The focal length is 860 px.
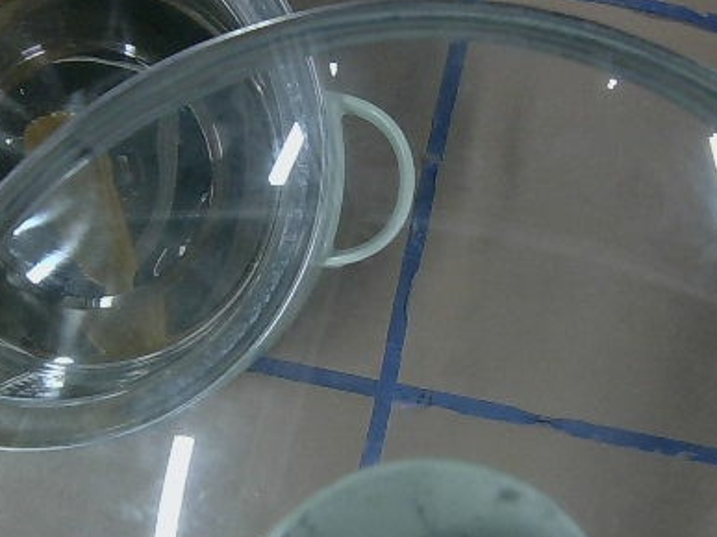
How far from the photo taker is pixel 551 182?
0.46m

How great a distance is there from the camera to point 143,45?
1.409 feet

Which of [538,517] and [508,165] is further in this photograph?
[508,165]

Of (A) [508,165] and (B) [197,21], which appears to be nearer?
(B) [197,21]

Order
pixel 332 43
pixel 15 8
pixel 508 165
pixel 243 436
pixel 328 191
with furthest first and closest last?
pixel 508 165, pixel 15 8, pixel 243 436, pixel 328 191, pixel 332 43

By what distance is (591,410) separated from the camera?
484 millimetres

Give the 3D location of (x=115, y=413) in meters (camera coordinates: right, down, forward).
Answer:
(-0.109, 0.066, 0.385)

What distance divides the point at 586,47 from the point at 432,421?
31.4 cm

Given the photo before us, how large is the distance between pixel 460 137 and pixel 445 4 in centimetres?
27.9

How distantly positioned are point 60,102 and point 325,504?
1.135ft

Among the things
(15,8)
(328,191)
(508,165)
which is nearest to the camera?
(328,191)

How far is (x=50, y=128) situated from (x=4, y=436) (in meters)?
0.16

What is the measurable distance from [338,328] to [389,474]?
327mm

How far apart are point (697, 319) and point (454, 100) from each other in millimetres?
183

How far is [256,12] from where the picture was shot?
36.3 cm

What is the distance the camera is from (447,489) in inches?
5.86

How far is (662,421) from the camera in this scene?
0.49m

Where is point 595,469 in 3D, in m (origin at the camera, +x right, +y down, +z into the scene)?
(0.135, 0.115, 0.485)

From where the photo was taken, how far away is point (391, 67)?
17.88 inches

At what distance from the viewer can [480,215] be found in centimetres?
47.7

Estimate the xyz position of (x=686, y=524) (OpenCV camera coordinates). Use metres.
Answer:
(0.189, 0.148, 0.488)

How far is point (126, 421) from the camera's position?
386mm

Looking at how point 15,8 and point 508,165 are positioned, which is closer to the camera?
point 15,8
